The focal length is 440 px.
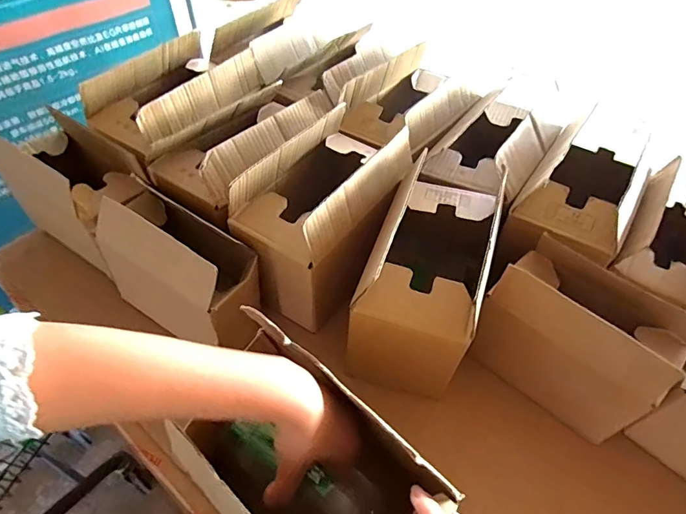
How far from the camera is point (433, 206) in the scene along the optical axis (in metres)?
0.564

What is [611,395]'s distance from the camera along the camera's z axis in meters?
0.462

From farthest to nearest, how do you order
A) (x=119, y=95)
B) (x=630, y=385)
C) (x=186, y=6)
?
(x=186, y=6)
(x=119, y=95)
(x=630, y=385)

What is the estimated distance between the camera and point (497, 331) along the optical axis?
52.0 cm

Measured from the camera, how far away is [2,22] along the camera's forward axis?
0.783m

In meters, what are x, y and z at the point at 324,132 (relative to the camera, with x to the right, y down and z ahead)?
(-0.026, -0.173, 0.613)

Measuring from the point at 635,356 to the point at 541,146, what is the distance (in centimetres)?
31.6

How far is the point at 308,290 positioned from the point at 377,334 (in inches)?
4.89

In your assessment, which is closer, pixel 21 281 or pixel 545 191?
pixel 545 191

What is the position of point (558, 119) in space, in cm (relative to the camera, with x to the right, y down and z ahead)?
(118.4, -75.5, 241.3)

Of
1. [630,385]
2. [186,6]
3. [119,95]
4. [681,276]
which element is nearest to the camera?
[630,385]

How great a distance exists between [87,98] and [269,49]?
27.9cm

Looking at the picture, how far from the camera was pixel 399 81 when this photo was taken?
74.4cm

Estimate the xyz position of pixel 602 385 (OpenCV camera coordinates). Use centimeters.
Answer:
(27.6, 13.7, 46.6)

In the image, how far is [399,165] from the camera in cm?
58.5

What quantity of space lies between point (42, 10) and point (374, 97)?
0.646 metres

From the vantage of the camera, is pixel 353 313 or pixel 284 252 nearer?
pixel 353 313

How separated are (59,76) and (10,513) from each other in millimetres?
1069

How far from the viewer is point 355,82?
0.637 metres

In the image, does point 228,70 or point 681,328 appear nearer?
point 681,328

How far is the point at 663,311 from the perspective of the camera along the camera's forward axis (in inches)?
18.45

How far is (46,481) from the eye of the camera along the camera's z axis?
3.852ft

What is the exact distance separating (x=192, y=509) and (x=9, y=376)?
320mm
